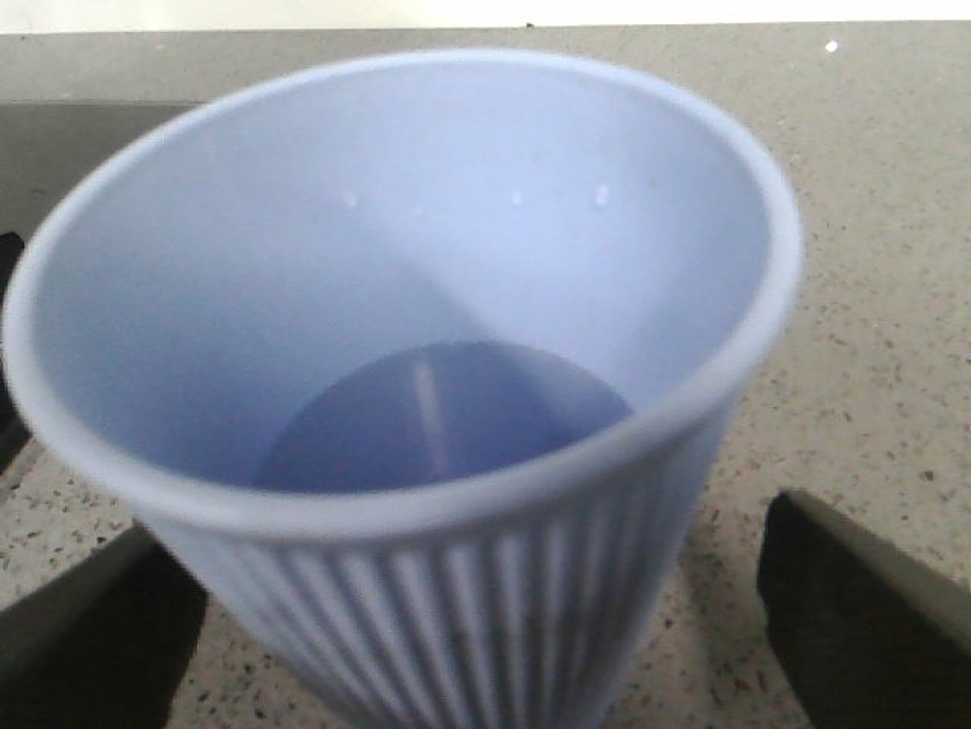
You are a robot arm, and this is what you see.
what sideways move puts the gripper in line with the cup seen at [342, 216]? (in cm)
2.3 centimeters to the left
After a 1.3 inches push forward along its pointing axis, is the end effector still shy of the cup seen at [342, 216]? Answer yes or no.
no
